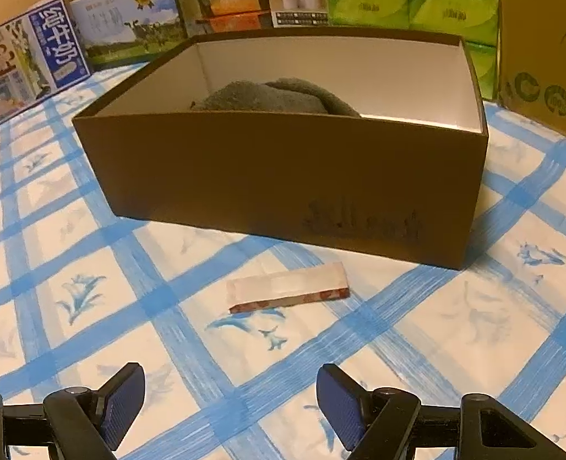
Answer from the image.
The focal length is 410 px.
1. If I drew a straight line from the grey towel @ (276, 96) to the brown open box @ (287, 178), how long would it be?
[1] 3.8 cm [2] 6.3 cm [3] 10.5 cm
3
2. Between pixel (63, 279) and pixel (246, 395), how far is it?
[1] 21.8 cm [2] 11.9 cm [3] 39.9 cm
1
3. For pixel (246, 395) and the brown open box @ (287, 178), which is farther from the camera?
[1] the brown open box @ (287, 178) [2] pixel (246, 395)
1
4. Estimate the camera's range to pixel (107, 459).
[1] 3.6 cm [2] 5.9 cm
2
